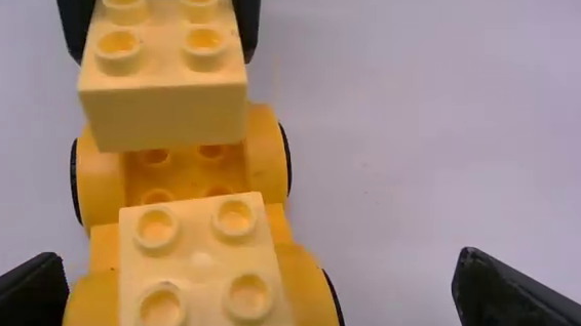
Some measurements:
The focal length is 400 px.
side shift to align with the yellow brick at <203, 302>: Left by 1.1 cm
